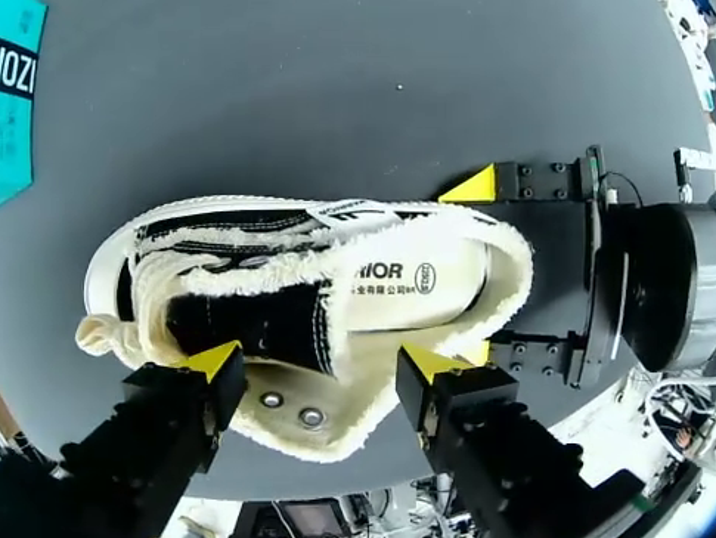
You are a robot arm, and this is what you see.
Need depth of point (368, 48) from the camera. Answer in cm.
Measured from the camera, point (368, 48) is 15.9 cm away.

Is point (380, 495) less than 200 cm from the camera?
yes

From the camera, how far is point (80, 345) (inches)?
The distance from the camera to point (80, 345) is 3.9 in.

